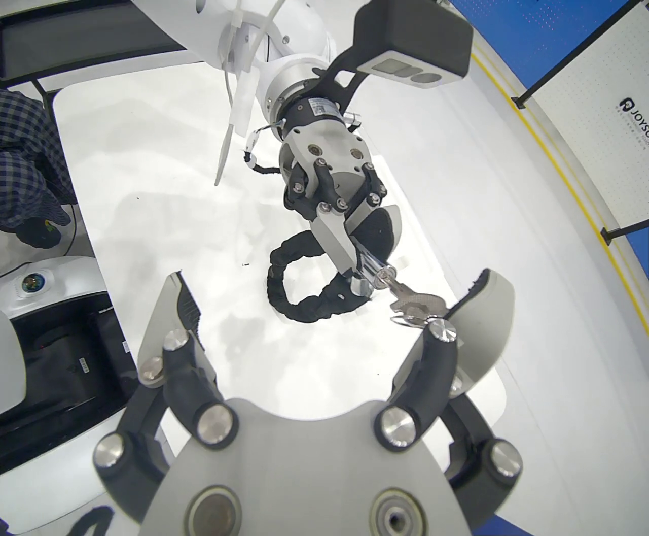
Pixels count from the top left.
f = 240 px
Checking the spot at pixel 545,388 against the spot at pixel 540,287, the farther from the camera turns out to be the spot at pixel 540,287.
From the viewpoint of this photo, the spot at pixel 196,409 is 0.06 m away.
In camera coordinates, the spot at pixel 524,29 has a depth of 1.74 m.
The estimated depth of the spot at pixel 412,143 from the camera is 1.53 m.
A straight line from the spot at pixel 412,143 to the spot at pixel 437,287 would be 1.33 m long.
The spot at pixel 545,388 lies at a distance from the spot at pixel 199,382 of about 1.96 m.
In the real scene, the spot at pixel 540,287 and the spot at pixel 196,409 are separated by 2.09 m, point to point.
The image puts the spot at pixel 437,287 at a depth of 0.54 m.
